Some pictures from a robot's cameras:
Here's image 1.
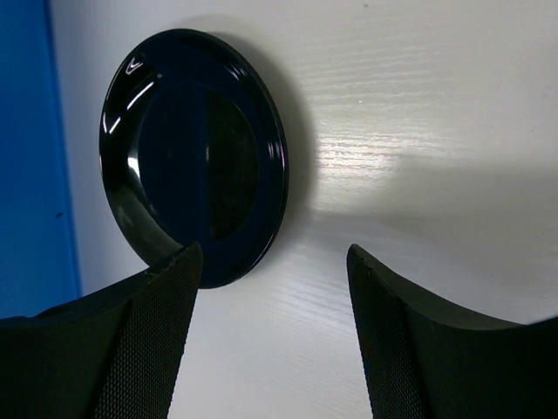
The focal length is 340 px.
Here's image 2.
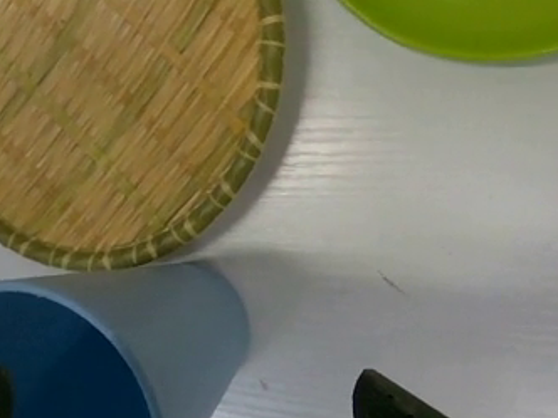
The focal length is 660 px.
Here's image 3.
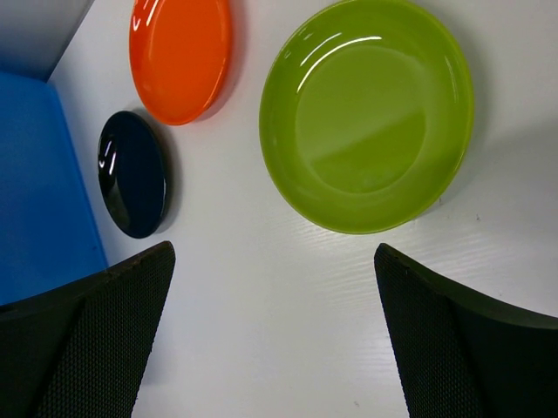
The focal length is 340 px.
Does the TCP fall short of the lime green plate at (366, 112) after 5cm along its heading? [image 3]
Yes.

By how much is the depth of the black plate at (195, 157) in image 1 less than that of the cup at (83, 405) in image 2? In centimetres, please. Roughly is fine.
6cm.

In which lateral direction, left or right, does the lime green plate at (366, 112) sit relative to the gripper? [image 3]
Right.

